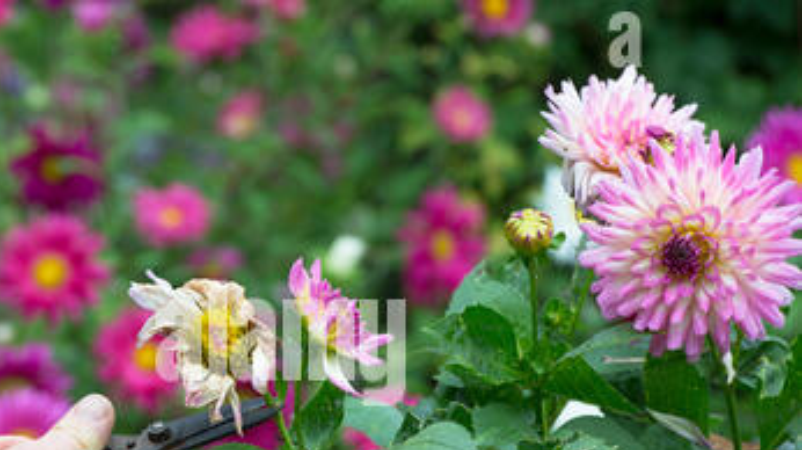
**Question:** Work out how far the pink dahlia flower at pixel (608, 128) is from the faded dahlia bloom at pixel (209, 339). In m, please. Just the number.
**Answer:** 0.220

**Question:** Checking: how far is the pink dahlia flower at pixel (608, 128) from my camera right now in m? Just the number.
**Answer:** 0.892

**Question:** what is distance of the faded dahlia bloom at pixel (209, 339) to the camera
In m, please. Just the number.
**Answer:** 0.836

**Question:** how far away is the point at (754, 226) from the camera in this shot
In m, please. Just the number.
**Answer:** 0.844

